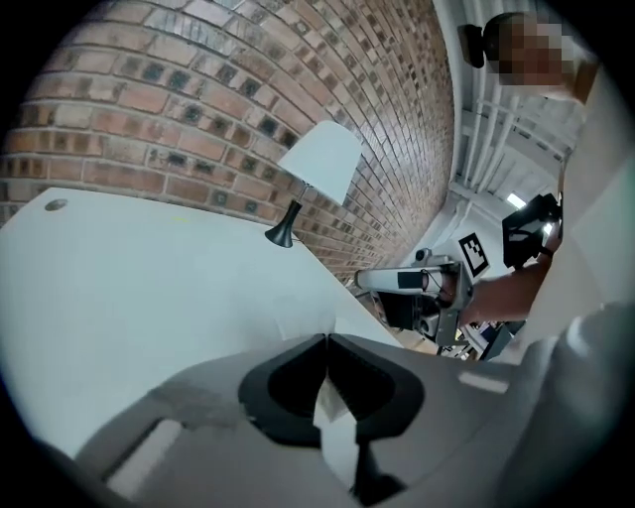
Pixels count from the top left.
### Work out how far the surface at column 449, row 194 is from the white-shaded lamp seen at column 317, row 170. Report lengths in mm.
3226

### Work out how far the surface at column 213, row 315 is from the surface at column 419, row 318. Report lengths in mm.
283

### Work out how far the surface at column 446, row 257 is from the surface at column 404, row 154. Report lengths in mm.
941

### Work out how far the surface at column 214, row 356 is from the surface at column 380, row 192. Report lengths in mm.
1028

### Which one is closer up, the surface at column 404, row 154 or the white-shaded lamp seen at column 317, row 170?
white-shaded lamp seen at column 317, row 170

### What depth does the camera see the surface at column 380, row 192 at, in mm?
866

### How far does the camera sit from the surface at column 446, row 257, in mm?
167

